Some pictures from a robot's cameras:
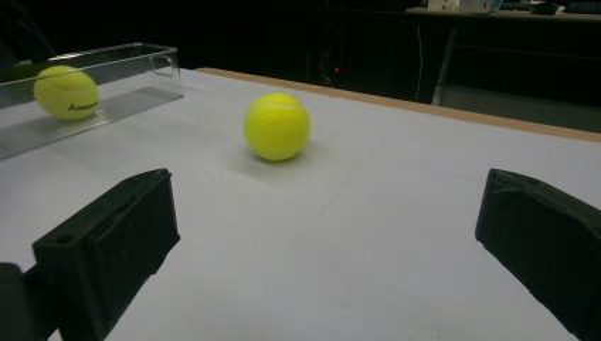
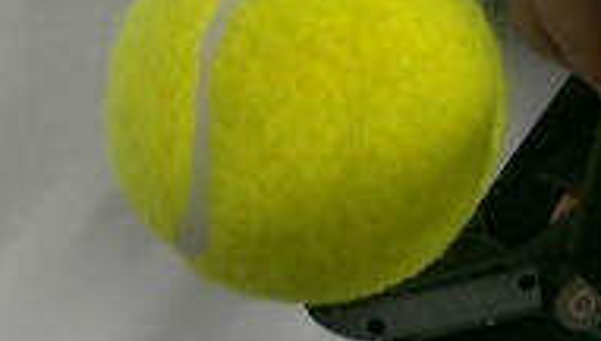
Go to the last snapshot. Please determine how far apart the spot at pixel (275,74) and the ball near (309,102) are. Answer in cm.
0.6 centimetres
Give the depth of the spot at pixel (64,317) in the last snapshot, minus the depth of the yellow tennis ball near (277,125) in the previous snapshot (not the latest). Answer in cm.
-8.9 centimetres
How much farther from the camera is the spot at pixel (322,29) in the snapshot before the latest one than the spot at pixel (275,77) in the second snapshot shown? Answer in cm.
174.8 centimetres
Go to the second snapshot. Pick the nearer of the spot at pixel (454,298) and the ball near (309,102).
the ball near (309,102)
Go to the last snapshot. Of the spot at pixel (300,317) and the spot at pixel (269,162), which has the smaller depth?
the spot at pixel (269,162)
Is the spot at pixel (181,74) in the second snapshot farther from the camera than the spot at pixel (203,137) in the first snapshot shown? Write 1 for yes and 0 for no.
0
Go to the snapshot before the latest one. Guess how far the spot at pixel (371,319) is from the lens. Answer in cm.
16.9 centimetres
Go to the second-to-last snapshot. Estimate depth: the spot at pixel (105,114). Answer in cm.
39.0 centimetres
